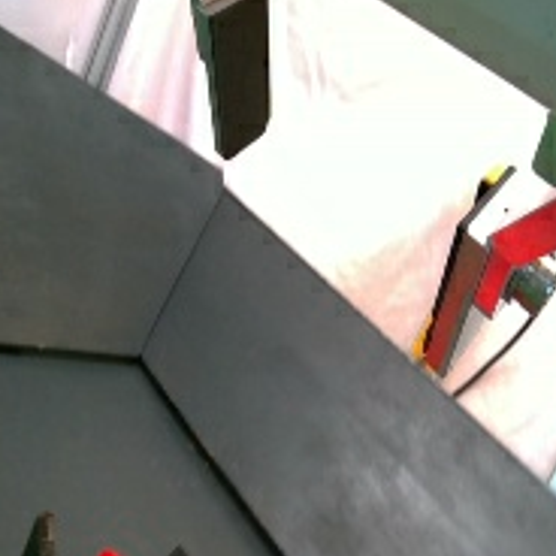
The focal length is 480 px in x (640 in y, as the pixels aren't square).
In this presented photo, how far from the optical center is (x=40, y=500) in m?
0.296

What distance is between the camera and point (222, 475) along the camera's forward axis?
422 mm

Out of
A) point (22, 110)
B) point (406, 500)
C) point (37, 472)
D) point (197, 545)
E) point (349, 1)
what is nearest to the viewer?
point (37, 472)

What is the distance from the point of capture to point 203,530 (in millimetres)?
361

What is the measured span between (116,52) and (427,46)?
60.5cm

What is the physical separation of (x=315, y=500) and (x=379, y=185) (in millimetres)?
346

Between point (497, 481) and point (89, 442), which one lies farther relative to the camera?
point (497, 481)

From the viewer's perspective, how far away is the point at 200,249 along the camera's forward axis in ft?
1.892

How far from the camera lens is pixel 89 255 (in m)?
0.457

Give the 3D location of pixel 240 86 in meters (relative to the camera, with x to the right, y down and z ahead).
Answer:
(-0.012, -0.045, 0.152)

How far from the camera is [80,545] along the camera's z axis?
0.939ft

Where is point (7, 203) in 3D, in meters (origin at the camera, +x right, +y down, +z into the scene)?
(-0.221, -0.045, 0.400)

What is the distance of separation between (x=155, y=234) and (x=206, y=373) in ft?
0.446

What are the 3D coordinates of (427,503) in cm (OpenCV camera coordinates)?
(12.9, 14.6, 39.2)

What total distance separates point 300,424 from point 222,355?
0.334ft

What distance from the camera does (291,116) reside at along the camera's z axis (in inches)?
29.37

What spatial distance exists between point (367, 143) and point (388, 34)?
12.6 cm

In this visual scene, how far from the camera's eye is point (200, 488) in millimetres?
399

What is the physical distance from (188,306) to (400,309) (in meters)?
0.255

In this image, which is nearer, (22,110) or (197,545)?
(197,545)

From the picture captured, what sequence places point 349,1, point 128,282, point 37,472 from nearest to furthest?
1. point 37,472
2. point 128,282
3. point 349,1

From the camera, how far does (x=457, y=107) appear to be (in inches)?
23.61
